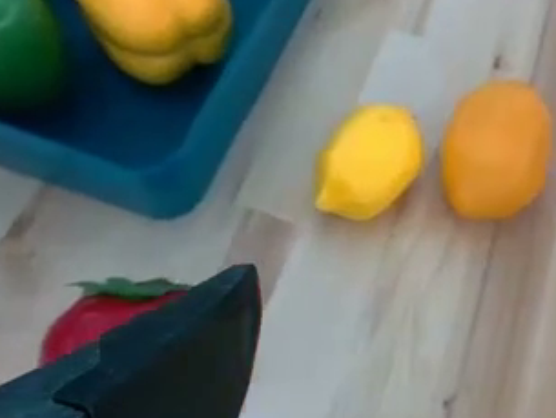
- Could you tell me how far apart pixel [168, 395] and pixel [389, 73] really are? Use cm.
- 30.4cm
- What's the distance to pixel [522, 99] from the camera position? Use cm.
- 27.9cm
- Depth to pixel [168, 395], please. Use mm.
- 78mm
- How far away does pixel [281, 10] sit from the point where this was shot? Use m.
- 0.315m
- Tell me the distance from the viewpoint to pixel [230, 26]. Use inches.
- 12.9in
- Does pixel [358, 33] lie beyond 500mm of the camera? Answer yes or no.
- no
